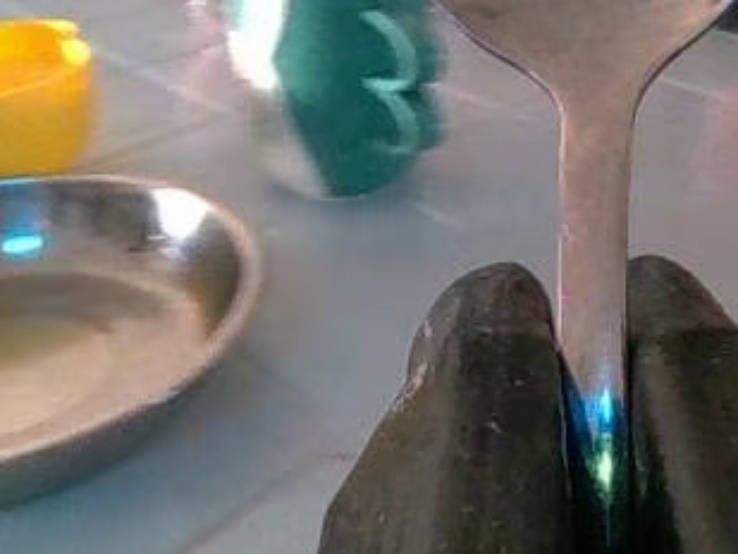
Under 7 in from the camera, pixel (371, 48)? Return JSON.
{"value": false}
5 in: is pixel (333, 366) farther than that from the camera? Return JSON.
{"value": true}
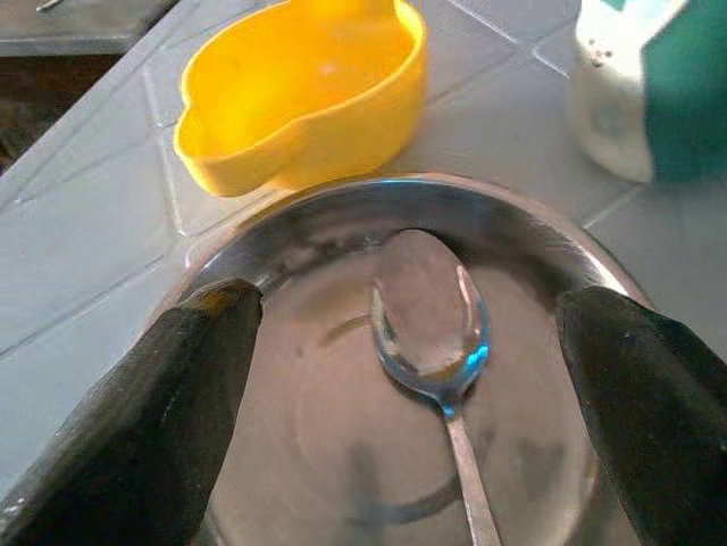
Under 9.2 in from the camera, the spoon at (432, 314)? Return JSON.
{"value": true}
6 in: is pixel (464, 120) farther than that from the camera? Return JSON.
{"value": true}
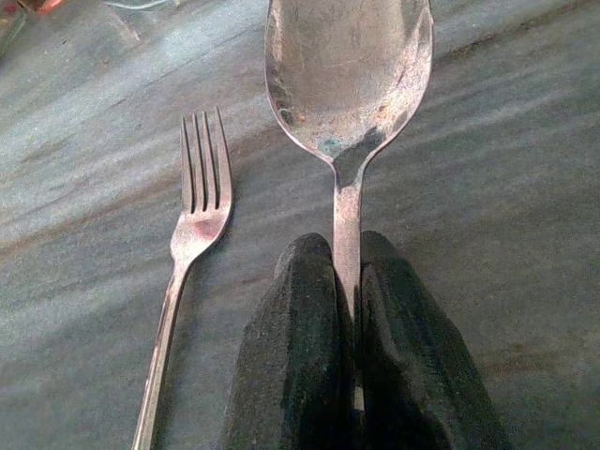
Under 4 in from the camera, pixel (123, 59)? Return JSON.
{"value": false}
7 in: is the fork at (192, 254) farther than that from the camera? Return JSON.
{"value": false}
